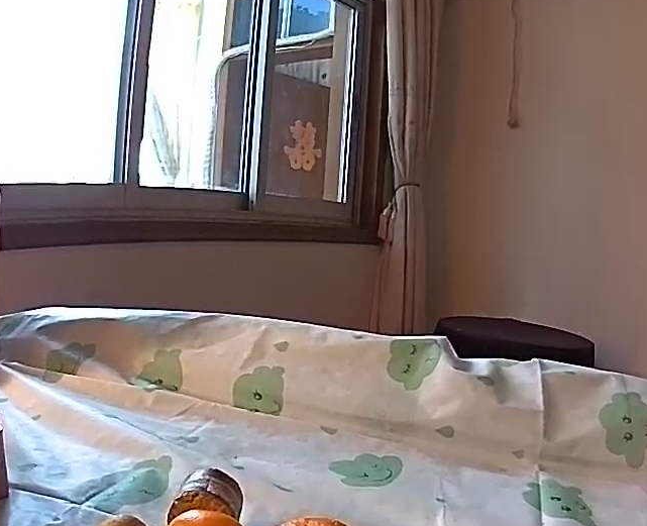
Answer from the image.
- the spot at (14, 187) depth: 136.3 centimeters
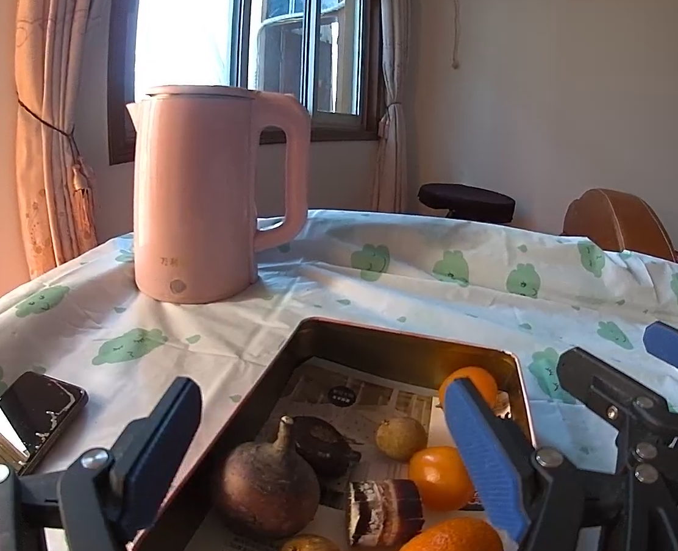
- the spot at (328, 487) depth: 17.5 centimeters
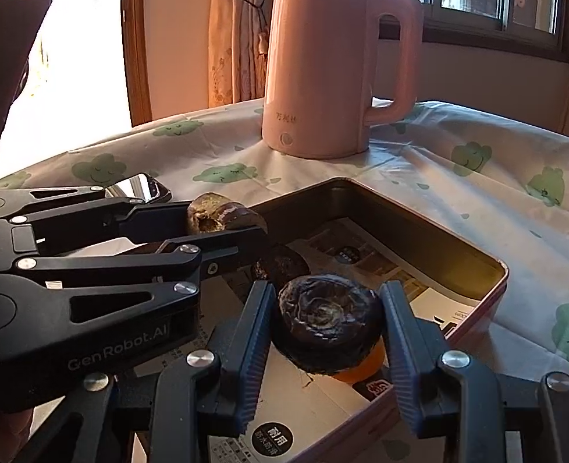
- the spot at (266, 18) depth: 87.3 centimeters
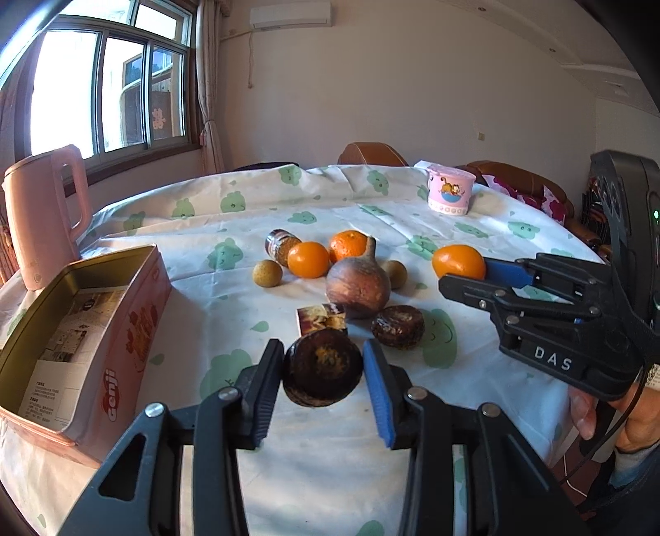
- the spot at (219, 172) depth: 208.6 centimeters
